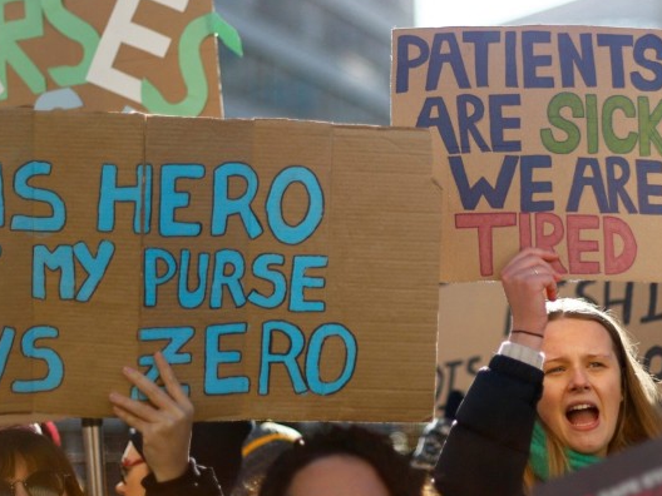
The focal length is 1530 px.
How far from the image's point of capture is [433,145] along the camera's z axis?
135 inches

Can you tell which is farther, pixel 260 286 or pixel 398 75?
pixel 398 75

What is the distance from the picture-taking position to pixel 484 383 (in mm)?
2954

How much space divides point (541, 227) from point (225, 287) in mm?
889

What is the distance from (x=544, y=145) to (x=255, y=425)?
1.45 meters

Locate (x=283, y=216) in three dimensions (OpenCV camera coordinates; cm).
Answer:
(-10, -7, 329)

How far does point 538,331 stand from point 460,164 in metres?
0.80

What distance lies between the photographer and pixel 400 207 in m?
3.28

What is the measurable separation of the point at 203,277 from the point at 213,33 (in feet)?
3.41

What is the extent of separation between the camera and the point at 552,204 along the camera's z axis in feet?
12.3

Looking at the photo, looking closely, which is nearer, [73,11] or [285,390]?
[285,390]

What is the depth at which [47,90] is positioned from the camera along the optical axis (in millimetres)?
4281

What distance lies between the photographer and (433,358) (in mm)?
3241

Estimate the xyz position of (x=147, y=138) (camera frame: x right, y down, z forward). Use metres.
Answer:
(-0.39, -0.24, 3.29)

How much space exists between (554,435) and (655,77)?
1.08 metres

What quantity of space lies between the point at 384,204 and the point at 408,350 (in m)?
0.32

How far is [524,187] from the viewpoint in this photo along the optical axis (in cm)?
375

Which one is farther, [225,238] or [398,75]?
[398,75]

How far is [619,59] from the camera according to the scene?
3869mm

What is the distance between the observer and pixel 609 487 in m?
1.86

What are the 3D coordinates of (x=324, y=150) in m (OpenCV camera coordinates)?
(-0.01, -0.21, 3.30)
